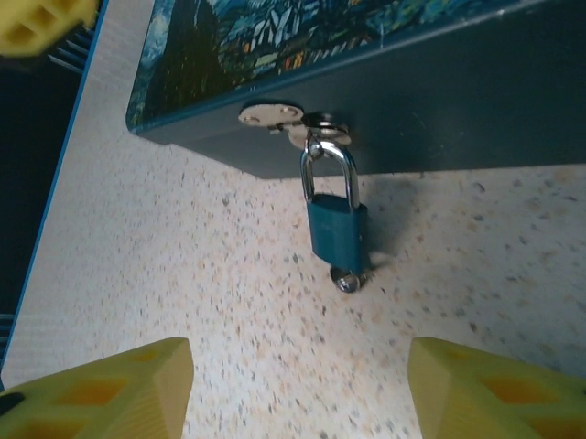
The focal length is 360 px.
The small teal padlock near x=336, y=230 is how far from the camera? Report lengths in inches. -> 5.0 in
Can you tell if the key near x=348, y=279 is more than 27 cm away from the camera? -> No
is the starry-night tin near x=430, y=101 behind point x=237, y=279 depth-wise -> No
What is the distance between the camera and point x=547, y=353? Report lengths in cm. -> 9.8 cm
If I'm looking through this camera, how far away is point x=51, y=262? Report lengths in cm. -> 46.4 cm
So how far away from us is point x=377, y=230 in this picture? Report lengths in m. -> 0.144 m
